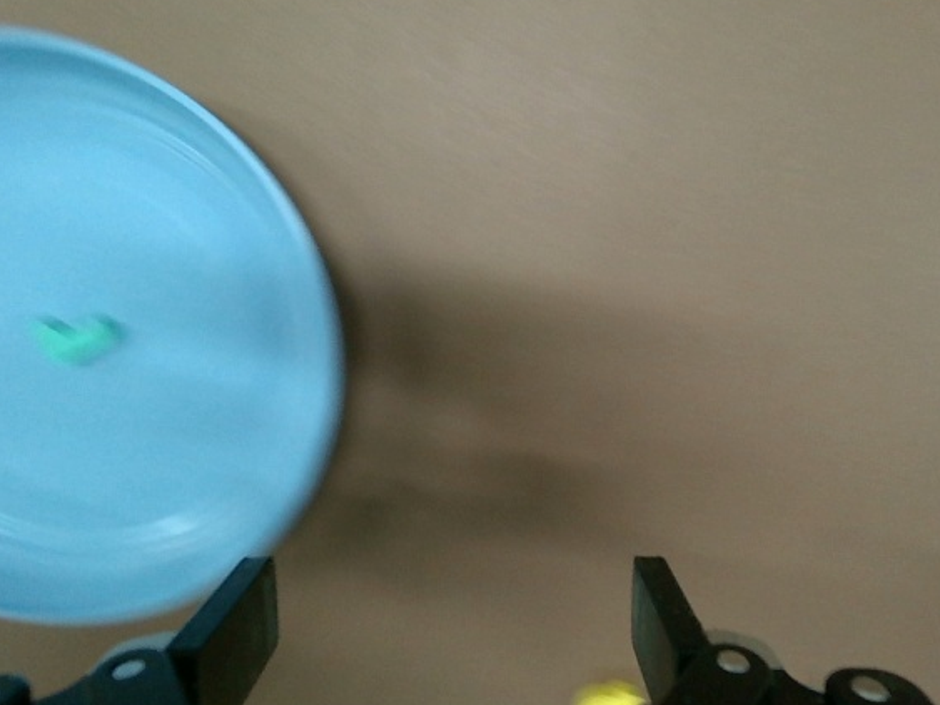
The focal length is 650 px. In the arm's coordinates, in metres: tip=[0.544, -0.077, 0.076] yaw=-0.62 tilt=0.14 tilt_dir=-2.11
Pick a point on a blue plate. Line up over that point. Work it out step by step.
Blue plate: at (151, 339)
Spot straight below the gripper: (466, 441)
Error right in the picture ≈ -0.112 m
Error up in the picture ≈ 0.044 m
Picture right, in the arm's axes = (cos(yaw), sin(yaw)) = (cos(-0.62), sin(-0.62)) = (0.814, -0.581)
Picture up, in the arm's axes = (-sin(yaw), cos(yaw)) = (0.581, 0.814)
Move = error right × picture right + error up × picture up = -0.112 × (0.814, -0.581) + 0.044 × (0.581, 0.814) = (-0.066, 0.101) m
New position = tip + move = (0.544, -0.077) + (-0.066, 0.101) = (0.478, 0.024) m
Distance to move = √((-0.066)² + 0.101²) = 0.121 m
Lined up before the move (within 0.02 m)? 0.121 ≥ 0.02, so no
